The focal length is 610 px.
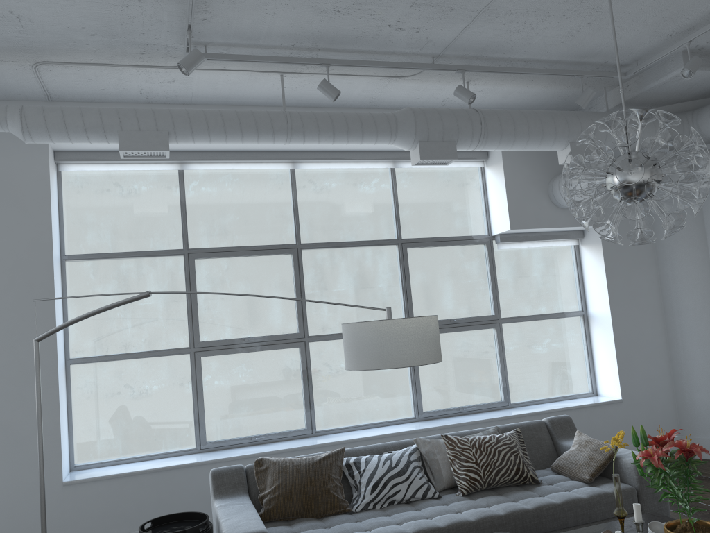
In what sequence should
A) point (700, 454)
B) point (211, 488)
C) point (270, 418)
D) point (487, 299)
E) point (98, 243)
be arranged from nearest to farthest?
point (700, 454) < point (211, 488) < point (98, 243) < point (270, 418) < point (487, 299)

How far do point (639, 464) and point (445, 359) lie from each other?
22.9 meters

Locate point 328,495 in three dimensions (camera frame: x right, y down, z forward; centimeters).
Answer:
(-15, 131, 351)

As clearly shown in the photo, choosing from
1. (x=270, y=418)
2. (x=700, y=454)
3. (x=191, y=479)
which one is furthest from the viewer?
(x=270, y=418)

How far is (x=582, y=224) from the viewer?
2.55 meters

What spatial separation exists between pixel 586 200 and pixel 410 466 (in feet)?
6.66

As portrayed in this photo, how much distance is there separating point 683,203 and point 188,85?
3.24 metres

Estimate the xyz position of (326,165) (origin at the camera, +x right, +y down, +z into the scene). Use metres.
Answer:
(-0.24, -0.86, 5.25)

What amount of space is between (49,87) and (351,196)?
20382 mm

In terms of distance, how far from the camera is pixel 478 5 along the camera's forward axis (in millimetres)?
3553

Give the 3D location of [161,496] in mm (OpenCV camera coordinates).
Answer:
(-1349, 1601, 4282)

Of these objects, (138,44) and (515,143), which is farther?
(515,143)

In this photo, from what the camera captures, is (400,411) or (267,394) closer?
(267,394)

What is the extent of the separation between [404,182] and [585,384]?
1214 cm

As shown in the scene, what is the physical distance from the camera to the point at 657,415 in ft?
18.3

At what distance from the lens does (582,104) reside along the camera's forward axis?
4.52 metres

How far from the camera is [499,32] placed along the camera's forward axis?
3.93 metres

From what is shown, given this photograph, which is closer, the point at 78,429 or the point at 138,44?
the point at 138,44

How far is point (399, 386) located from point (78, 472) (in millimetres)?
19728

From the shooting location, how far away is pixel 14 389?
4094mm

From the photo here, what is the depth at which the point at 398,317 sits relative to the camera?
79.7ft

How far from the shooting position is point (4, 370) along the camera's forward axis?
4.09 meters

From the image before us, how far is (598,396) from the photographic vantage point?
5743 mm
